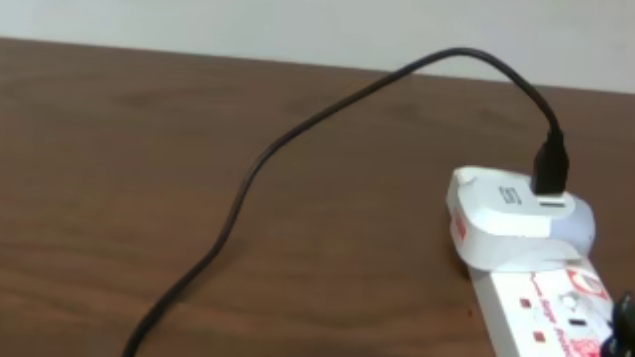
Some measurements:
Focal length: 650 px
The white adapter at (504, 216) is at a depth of 33.8 cm.
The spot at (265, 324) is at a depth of 33.3 cm.
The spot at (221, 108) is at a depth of 52.6 cm.
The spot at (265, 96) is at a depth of 55.1 cm.
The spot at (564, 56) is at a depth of 61.9 cm.
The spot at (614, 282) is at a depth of 38.8 cm.
